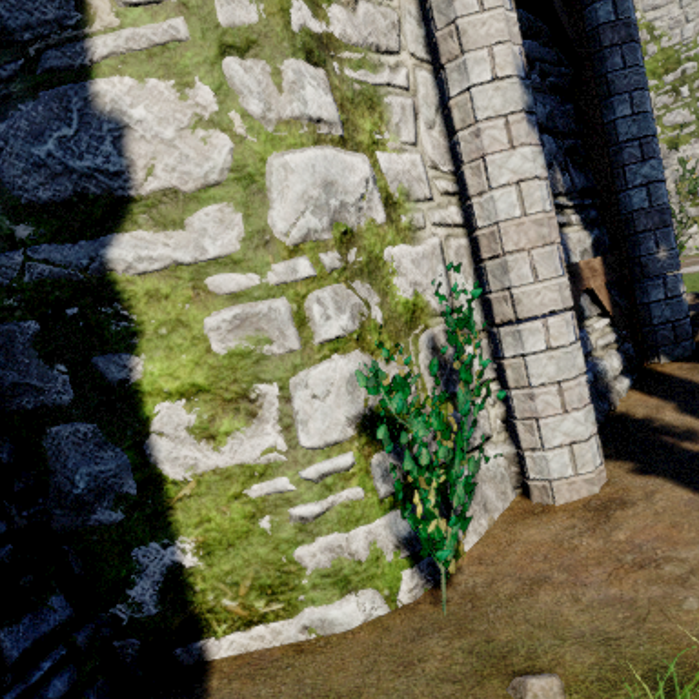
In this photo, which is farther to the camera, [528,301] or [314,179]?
[528,301]

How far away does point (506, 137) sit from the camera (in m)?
4.39

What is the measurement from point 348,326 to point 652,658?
7.63 feet

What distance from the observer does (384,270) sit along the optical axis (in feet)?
13.1

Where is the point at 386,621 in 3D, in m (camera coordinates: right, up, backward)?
(0.22, -1.70, -3.56)

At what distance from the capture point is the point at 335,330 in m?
3.63

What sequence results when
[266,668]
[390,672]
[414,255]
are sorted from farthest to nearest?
[414,255], [266,668], [390,672]

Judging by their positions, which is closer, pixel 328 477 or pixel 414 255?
pixel 328 477

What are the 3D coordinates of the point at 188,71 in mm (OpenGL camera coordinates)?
(-936, 1588, -3387)

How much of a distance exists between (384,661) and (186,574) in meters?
1.30

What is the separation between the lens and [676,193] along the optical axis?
90.1ft

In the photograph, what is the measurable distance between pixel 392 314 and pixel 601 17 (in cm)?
469

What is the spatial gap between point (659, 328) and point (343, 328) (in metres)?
4.53

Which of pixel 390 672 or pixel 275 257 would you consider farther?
pixel 275 257

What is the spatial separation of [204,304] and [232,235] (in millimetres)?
437

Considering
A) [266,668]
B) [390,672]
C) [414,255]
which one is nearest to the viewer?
[390,672]

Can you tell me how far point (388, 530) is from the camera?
3702 mm

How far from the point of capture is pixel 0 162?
3.36m

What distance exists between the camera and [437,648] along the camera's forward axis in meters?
3.17

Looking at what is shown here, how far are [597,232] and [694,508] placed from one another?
3.37 metres

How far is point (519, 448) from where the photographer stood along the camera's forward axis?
4.68 metres

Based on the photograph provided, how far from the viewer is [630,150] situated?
21.5 ft

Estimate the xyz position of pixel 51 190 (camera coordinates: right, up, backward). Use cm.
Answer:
(-176, 93, -338)
